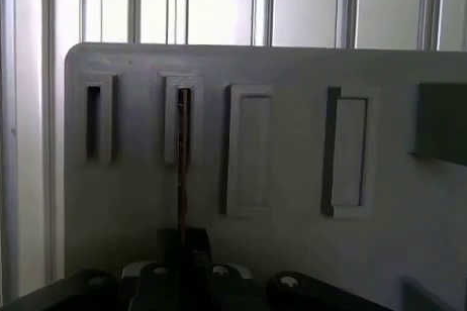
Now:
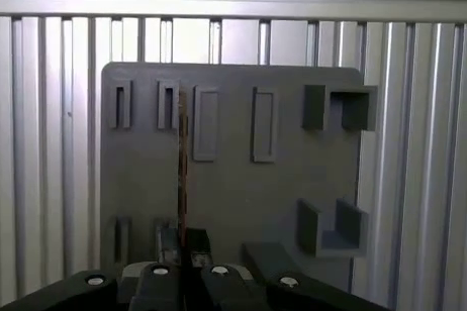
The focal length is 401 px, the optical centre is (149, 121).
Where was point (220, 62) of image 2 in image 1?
[271, 42]
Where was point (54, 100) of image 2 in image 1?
out of view
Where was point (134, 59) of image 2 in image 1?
[123, 37]
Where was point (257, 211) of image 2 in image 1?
hidden
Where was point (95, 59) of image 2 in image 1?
[55, 36]
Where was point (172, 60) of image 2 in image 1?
[187, 39]
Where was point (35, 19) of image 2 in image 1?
out of view
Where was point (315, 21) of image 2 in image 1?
out of view
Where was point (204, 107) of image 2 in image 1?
[246, 122]
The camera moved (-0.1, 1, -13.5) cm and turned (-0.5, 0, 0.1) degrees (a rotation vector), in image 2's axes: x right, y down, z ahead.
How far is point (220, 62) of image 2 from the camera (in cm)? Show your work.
Match in image 1: (271, 42)
Lens distortion: small
With the camera's turn undone = (271, 42) rotated by (0.5, 0, -0.1) degrees = (271, 38)
Parallax in x = 271 - 220 = 51 px
Pixels from centre = 271 - 149 = 122 px
Depth = (focal length · move right - pixels from centre · move ahead) / parallax = (401 · (-0.1) - 122 · (-13.5)) / 51 = (-40.1 - (-1647)) / 51 = 1606.9 / 51 = 31.5 cm
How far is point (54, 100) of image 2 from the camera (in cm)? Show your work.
Match in image 1: out of view, so can't triangulate
Depth ≈ 32.1 cm
